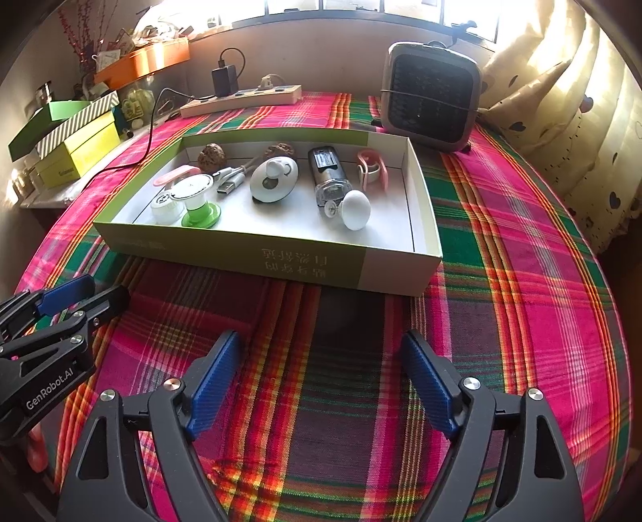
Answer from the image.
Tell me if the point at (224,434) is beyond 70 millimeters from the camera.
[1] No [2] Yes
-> 2
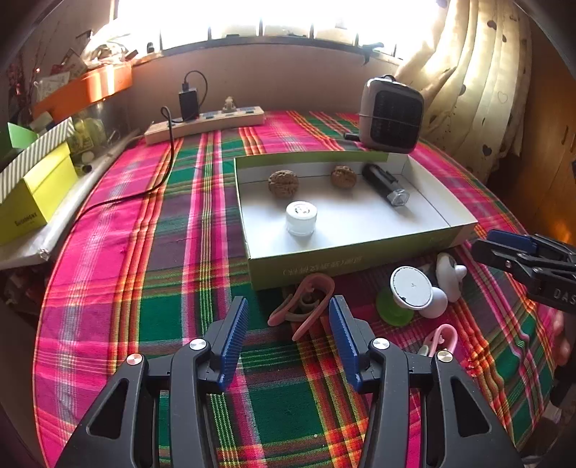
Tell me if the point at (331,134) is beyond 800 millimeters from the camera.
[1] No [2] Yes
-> 1
